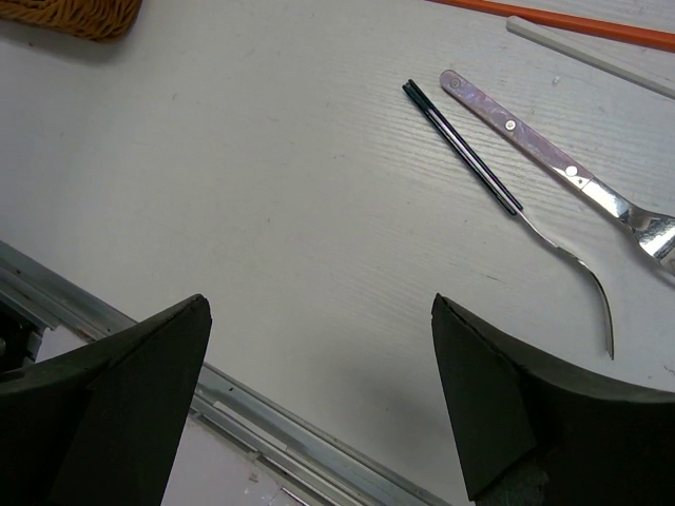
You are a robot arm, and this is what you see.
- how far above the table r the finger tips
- 151 mm.
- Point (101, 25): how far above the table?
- 24 mm.
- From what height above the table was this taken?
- 288 mm.
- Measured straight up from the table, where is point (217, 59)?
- 0 mm.
